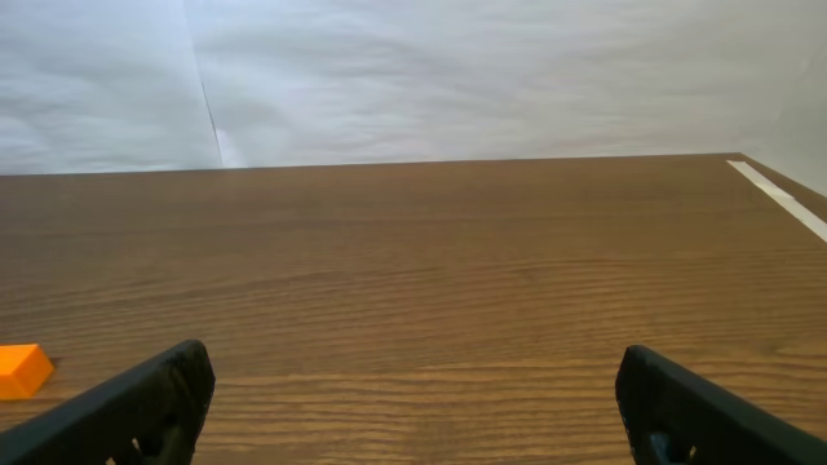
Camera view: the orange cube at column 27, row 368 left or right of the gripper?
The orange cube at column 27, row 368? left.
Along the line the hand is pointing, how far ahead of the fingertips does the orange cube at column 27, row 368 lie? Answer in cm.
Close to 10.5 centimeters.
